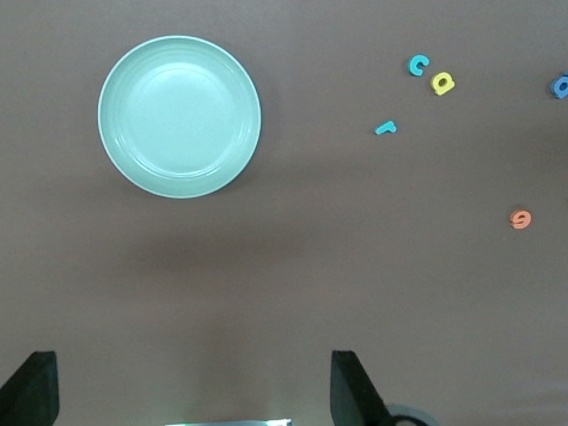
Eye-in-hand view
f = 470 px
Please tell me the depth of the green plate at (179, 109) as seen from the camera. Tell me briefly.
About 0.583 meters from the camera.
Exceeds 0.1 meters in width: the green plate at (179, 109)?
Yep
